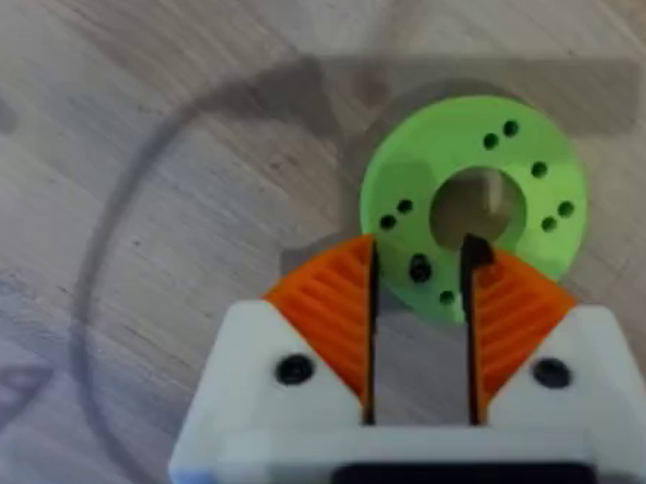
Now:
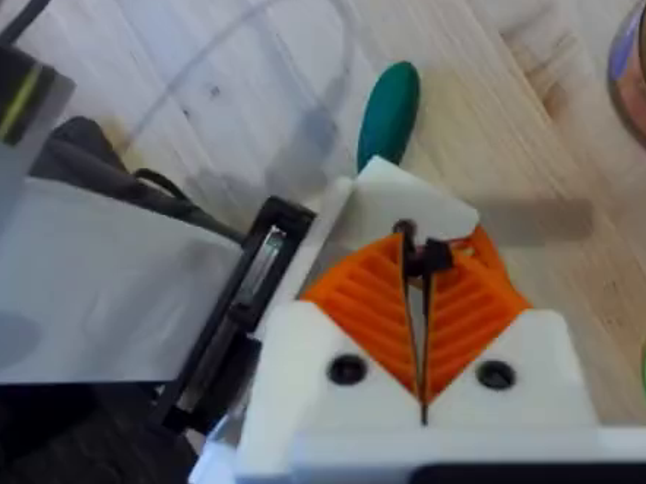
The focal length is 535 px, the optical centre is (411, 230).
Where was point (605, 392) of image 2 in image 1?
hidden
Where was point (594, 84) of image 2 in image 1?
out of view
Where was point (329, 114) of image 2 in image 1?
out of view
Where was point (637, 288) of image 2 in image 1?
[302, 88]
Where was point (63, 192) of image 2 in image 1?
out of view
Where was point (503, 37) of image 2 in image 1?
out of view
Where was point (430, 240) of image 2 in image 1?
moved
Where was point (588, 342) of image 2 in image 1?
[254, 218]
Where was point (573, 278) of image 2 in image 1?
[175, 110]
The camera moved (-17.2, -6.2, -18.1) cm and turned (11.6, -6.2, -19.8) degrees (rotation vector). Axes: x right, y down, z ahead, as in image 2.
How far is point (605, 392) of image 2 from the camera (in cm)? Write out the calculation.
In image 1: hidden, so can't triangulate
Depth by eye ≈ 39.7 cm
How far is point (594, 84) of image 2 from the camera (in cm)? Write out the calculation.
In image 1: out of view, so can't triangulate
Depth by eye ≈ 38.8 cm
